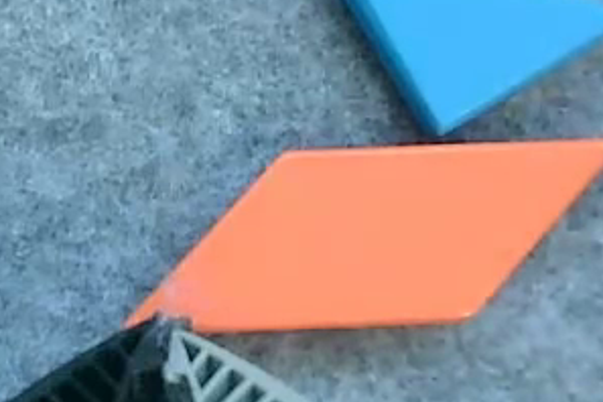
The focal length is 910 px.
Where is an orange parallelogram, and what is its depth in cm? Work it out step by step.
Position in the image: (386, 238)
Edge pixels: (369, 146), (376, 325)
Size in pixels = √((376 - 369)² + (325 - 146)²) = 179 px
Physical size ≈ 2.5 cm
Distance = focal length × physical size / size in pixels = 910 × 2.5 / 179 = 12.7 cm
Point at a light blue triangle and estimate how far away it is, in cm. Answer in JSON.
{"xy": [465, 35], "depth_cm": 13.0}
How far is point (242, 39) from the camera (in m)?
0.139
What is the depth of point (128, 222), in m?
0.137
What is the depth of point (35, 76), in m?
0.139
